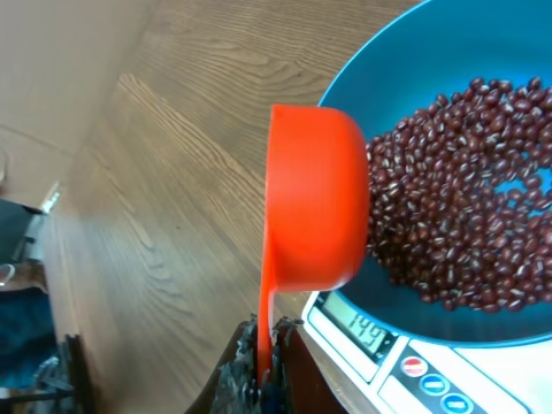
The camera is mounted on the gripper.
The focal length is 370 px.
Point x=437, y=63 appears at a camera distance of 21.6 centimetres.
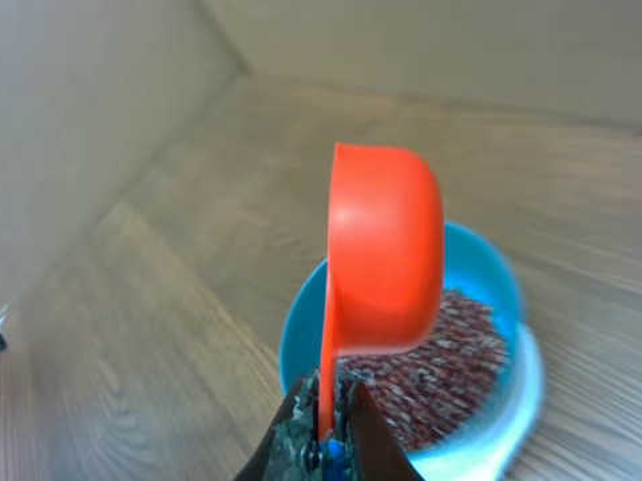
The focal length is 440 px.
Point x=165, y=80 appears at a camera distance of 89.9 centimetres.
